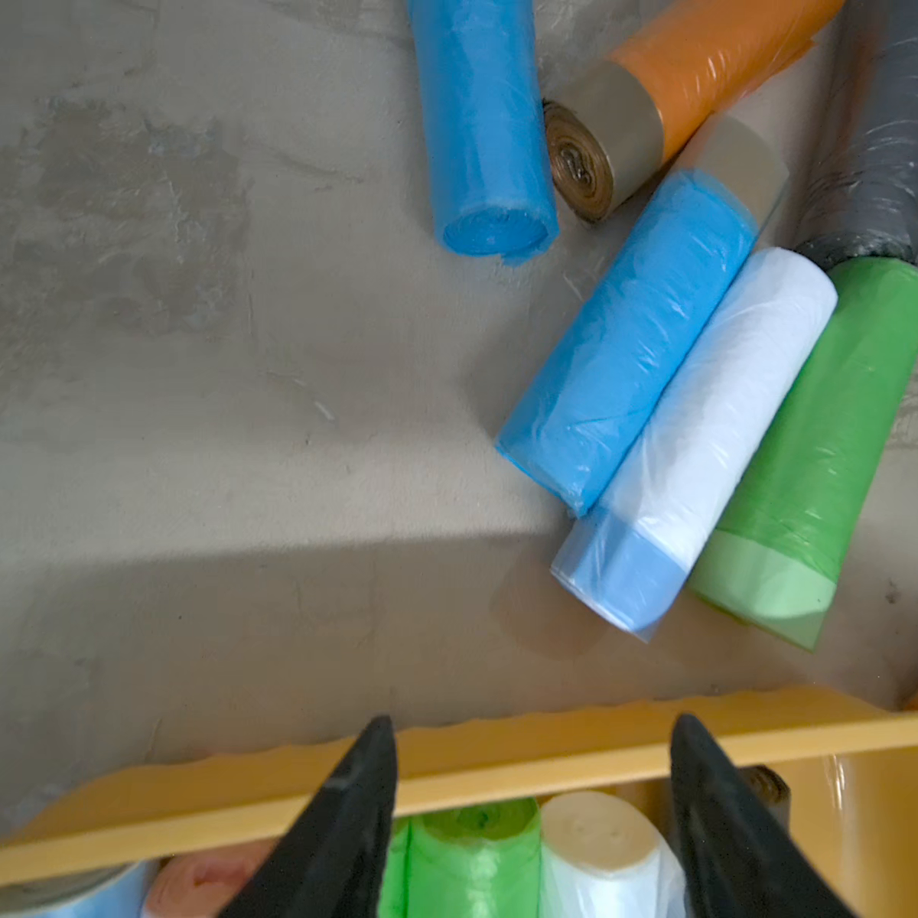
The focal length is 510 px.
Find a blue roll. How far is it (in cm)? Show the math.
Pixel: (492, 193)
Endpoints: (425, 136), (542, 122)
Apparent size = √((542 − 425)² + (136 − 122)²) = 118 px
True size ≈ 4.2 cm
Distance = focal length × true size ÷ apparent size = 510 × 4.2 ÷ 118 = 18.2 cm
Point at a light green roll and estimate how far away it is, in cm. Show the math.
Pixel: (476, 846)
Endpoints: (408, 858), (540, 858)
Apparent size = 540 − 408 = 132 px
True size ≈ 4.2 cm
Distance = focal length × true size ÷ apparent size = 510 × 4.2 ÷ 132 = 16.2 cm
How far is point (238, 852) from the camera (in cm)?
17.2
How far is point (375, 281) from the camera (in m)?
0.207
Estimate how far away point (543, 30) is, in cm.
22.3
